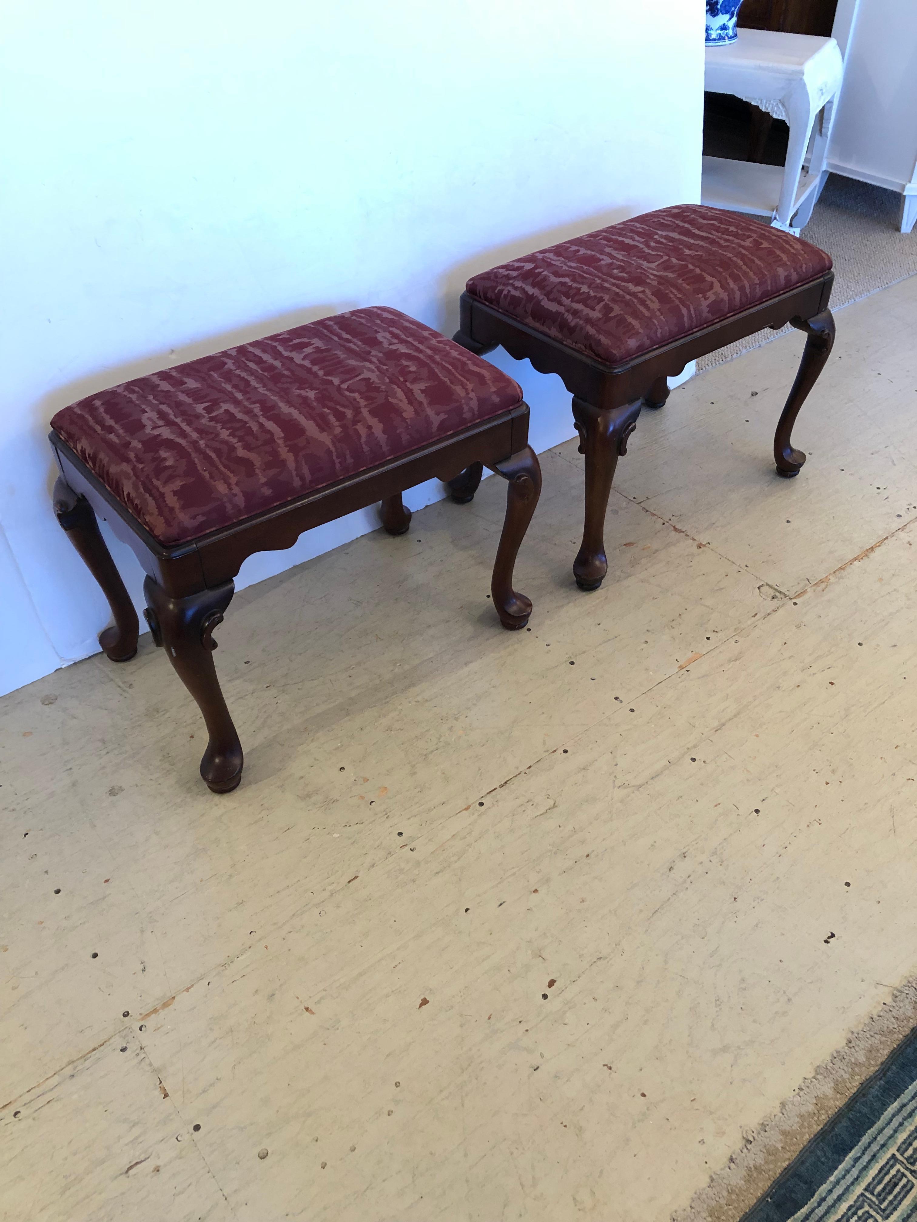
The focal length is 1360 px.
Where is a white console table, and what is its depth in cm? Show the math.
Position in the image: (789, 98)
Edge pixels: (772, 222), (784, 34)
Apparent size = sqrt((784 - 772)^2 + (222 - 34)^2) = 188 px
Real size ≈ 37.8 cm
Distance = focal length * real size / apparent size = 1360 * 37.8 / 188 = 273.4 cm
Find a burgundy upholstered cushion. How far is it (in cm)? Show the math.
Position in the image: (279, 417)
Edge pixels: (88, 465), (492, 365)
Apparent size = sqrt((492 - 88)^2 + (465 - 365)^2) = 416 px
Real size ≈ 47.6 cm
Distance = focal length * real size / apparent size = 1360 * 47.6 / 416 = 155.6 cm
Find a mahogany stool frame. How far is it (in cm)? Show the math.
Position in the image: (223, 554)
Edge pixels: (109, 605), (538, 473)
Apparent size = sqrt((538 - 109)^2 + (605 - 473)^2) = 449 px
Real size ≈ 52.1 cm
Distance = focal length * real size / apparent size = 1360 * 52.1 / 449 = 157.8 cm
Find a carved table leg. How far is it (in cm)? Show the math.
Position in the image: (199, 670)
Edge pixels: (150, 577), (229, 789)
Apparent size = sqrt((229 - 150)^2 + (789 - 577)^2) = 226 px
Real size ≈ 25.4 cm
Distance = focal length * real size / apparent size = 1360 * 25.4 / 226 = 152.8 cm
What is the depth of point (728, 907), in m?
1.519
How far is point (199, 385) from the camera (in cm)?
160.7
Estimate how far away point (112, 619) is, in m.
1.853
